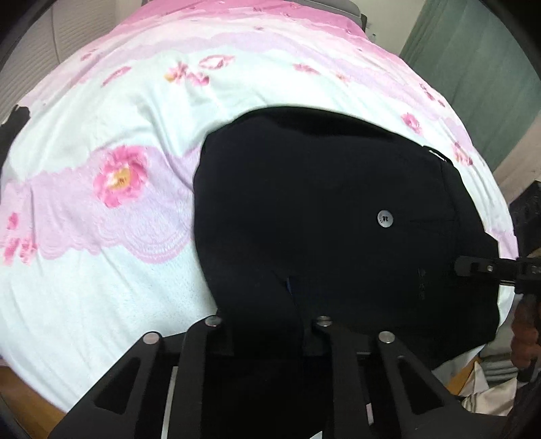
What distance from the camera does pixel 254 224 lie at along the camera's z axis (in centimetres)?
13.8

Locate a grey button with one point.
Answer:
(384, 218)

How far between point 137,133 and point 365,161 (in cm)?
25.3

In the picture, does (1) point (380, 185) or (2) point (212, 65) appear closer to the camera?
(1) point (380, 185)

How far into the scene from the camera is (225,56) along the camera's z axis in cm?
25.5

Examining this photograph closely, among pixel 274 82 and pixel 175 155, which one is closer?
pixel 175 155

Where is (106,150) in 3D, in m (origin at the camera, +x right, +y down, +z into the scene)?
(-0.199, -0.099, 0.181)

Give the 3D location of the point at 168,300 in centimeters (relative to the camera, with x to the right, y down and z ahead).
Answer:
(-8.7, 6.2, 15.9)

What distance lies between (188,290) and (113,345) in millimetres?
101

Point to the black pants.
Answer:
(304, 209)

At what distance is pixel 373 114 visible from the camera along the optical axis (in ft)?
0.888

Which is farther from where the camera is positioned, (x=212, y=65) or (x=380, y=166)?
(x=212, y=65)

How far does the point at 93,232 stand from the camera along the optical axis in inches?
6.17

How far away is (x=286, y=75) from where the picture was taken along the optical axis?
10.05 inches

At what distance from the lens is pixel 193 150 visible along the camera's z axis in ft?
0.669

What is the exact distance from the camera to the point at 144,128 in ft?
0.649

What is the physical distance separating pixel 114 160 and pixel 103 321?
0.176m

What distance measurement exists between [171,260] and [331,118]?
8.24 inches

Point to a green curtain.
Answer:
(480, 68)

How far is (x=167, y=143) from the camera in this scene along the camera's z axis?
0.199 meters
